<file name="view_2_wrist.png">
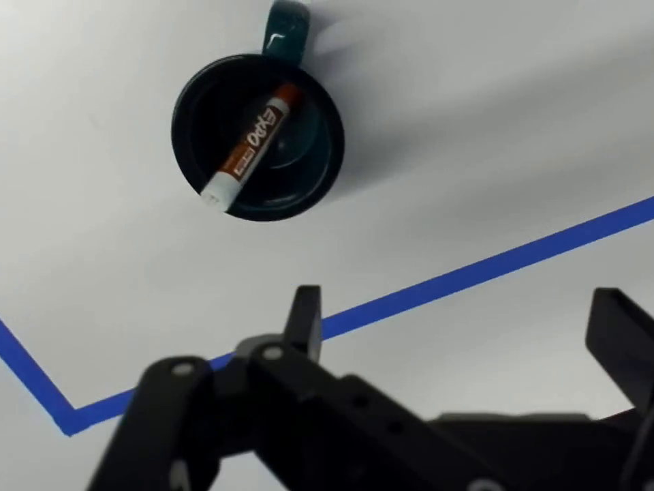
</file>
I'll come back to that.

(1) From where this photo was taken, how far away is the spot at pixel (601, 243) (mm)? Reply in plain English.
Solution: About 461 millimetres from the camera.
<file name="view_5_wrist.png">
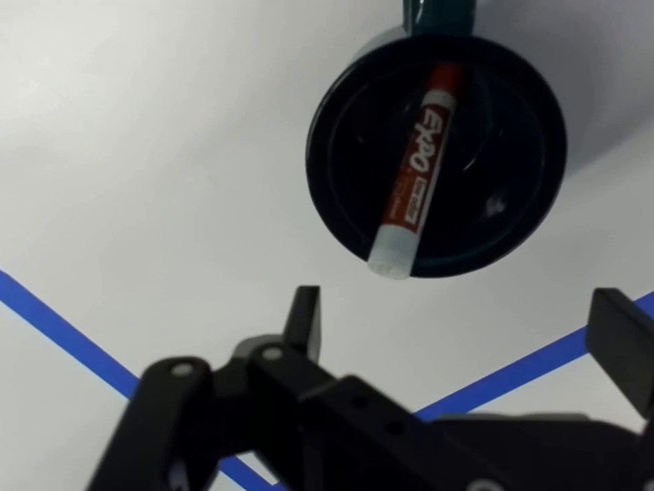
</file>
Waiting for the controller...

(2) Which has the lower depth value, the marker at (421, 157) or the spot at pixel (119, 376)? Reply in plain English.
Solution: That's the marker at (421, 157).
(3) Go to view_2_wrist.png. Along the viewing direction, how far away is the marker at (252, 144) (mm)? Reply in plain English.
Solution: Somewhere near 322 millimetres.
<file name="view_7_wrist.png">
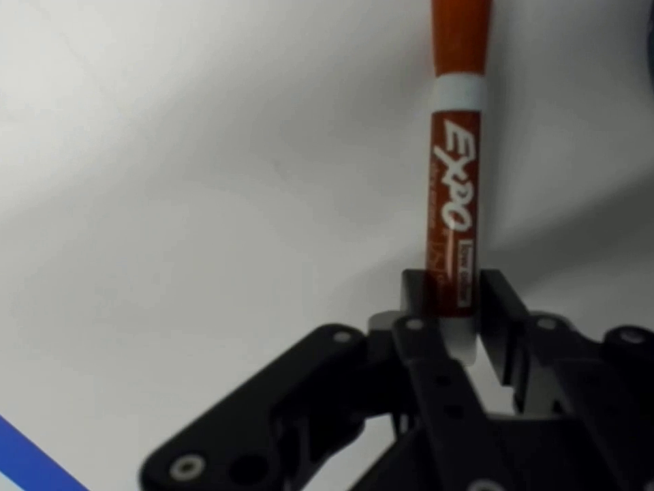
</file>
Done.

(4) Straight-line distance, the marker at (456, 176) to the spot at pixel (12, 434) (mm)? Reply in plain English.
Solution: Best guess: 219 millimetres.
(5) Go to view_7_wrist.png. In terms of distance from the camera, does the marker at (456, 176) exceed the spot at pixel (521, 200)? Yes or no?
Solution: no
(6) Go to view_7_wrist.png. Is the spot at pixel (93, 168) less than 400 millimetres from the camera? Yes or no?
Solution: yes
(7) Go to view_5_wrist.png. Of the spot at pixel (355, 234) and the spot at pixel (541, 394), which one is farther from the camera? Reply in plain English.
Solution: the spot at pixel (541, 394)
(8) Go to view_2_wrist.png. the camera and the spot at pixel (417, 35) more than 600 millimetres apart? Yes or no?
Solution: no
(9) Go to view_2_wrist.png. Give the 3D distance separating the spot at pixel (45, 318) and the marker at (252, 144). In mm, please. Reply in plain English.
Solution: Approximately 273 millimetres.
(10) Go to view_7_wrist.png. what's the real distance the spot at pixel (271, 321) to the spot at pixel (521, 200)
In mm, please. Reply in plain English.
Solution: I'd say 109 millimetres.
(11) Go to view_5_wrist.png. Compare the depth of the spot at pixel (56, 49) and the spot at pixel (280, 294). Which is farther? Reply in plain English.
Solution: My answer is the spot at pixel (280, 294).
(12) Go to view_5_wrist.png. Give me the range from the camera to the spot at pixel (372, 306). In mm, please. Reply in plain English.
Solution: Depth: 345 millimetres.
